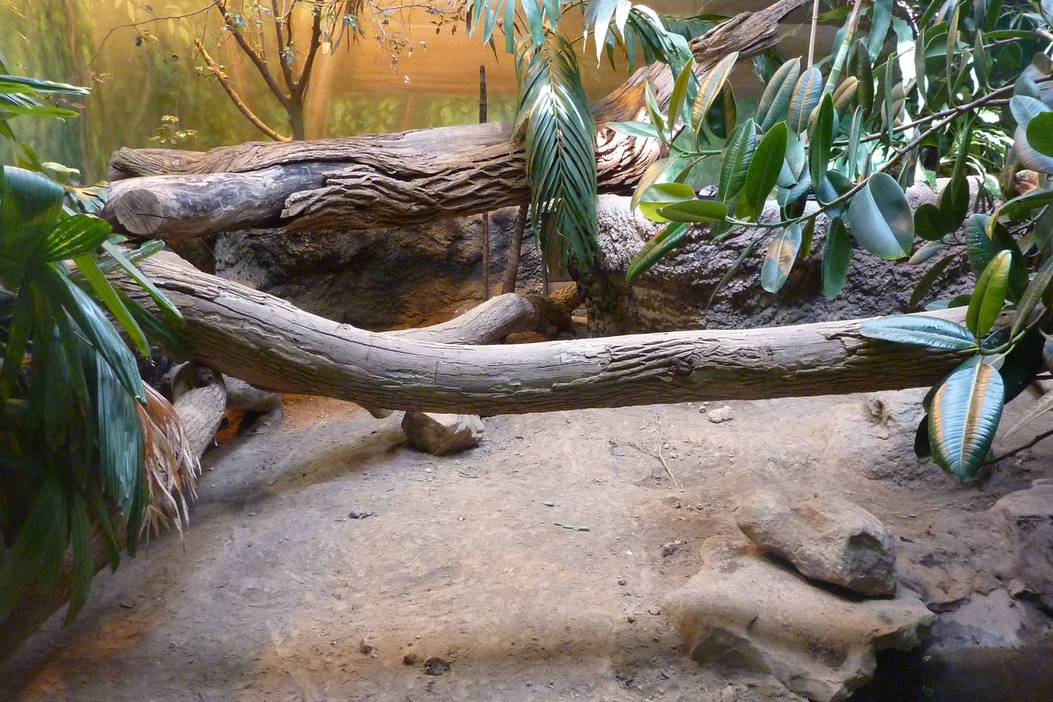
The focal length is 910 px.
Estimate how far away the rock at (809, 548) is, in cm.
170.7
